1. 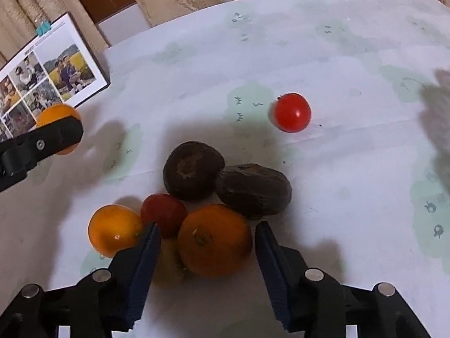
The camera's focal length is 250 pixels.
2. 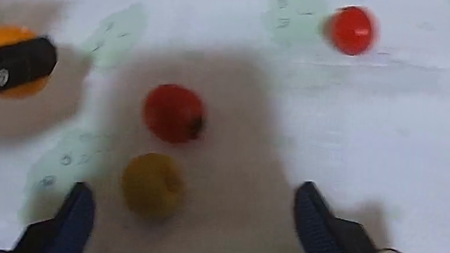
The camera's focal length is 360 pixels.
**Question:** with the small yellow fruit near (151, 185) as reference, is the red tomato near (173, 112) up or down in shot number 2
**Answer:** up

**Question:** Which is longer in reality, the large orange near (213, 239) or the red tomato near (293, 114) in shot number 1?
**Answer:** the large orange

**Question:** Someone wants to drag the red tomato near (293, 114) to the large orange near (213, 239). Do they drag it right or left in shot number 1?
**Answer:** left

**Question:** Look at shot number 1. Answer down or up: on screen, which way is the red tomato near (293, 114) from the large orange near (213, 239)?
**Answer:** up

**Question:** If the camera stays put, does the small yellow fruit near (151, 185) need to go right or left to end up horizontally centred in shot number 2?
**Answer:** right

